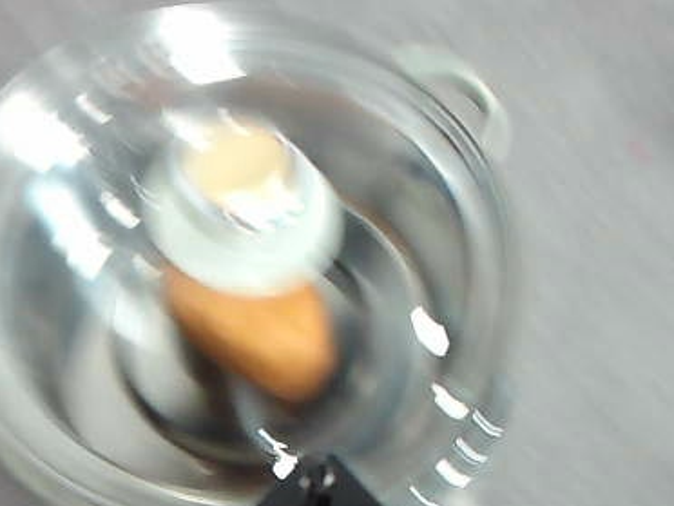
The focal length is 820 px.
Operator: Distance of the knob seen at (x=240, y=202) from the lens?
Robot: 29.4 centimeters
Operator: camera to the point at (x=60, y=401) distance pls
Robot: 33.8 centimeters
Operator: Roughly how far is the point at (x=234, y=278) from the knob seen at (x=240, y=202) in the actual scene?
Robot: 3.0 centimeters
Operator: Determine whether the orange-brown potato seen at (x=259, y=334) is located at a distance greater than 20 centimeters from the camera. Answer yes or no.
Robot: Yes
Operator: What's the distance to the lid seen at (x=71, y=209) from the camera position?
Robot: 39.2 centimeters
